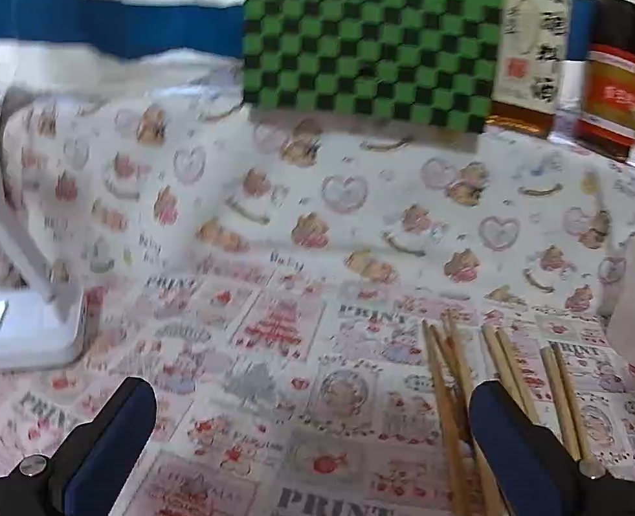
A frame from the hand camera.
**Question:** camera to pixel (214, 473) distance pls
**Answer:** ~16.6 centimetres

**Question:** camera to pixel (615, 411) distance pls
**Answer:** ~20.9 centimetres

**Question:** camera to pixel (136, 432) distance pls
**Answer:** ~9.0 centimetres

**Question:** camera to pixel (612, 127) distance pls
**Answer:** ~26.8 centimetres

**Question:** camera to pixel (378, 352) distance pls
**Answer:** ~26.1 centimetres

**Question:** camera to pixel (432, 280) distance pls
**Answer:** ~33.3 centimetres

